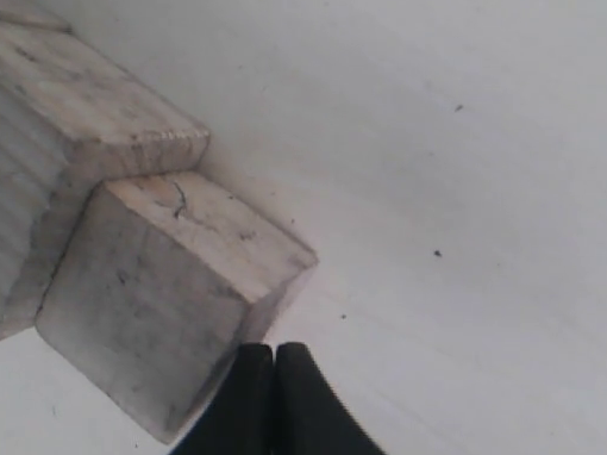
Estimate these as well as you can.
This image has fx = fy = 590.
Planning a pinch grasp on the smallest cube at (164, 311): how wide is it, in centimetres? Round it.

Around 4 centimetres across.

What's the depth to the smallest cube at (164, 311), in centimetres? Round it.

The camera is 11 centimetres from the smallest cube at (164, 311).

